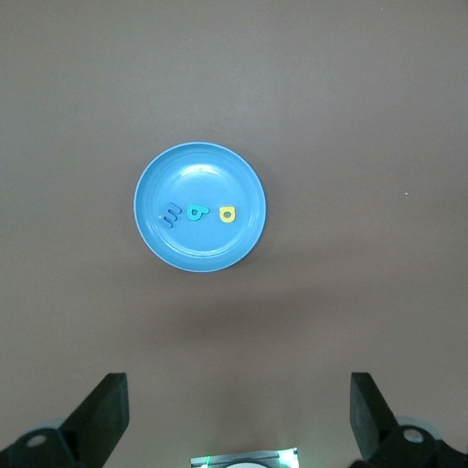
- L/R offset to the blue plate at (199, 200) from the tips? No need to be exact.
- left 9 centimetres
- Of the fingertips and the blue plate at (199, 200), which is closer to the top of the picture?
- the blue plate at (199, 200)
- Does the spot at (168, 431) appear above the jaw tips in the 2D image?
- no
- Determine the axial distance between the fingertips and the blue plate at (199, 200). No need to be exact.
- 43 centimetres
